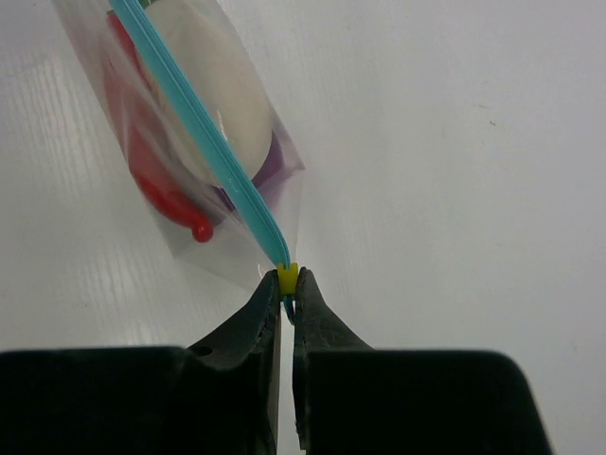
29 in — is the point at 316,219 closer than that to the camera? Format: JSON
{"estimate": true}

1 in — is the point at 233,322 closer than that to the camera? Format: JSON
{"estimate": false}

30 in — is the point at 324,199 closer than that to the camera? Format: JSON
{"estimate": true}

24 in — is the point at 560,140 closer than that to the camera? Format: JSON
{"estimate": true}

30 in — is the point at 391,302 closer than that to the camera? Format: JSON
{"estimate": true}

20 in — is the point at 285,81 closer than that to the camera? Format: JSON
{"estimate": true}

